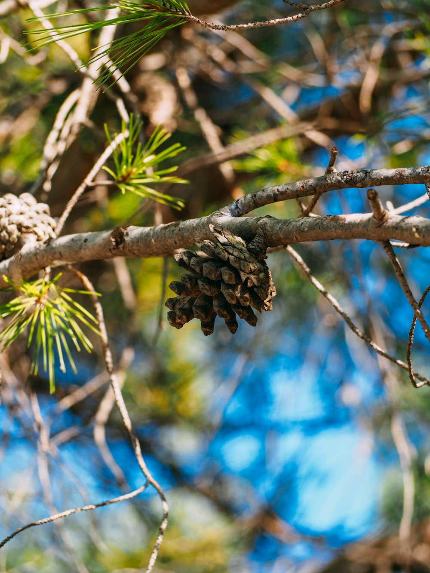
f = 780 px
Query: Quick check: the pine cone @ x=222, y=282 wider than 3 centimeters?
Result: yes
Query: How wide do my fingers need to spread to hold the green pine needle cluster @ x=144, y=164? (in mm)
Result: about 75 millimeters
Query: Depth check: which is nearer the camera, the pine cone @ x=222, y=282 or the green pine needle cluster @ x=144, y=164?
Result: the pine cone
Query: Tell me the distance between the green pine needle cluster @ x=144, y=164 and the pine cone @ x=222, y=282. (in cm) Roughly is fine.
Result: about 16 centimeters
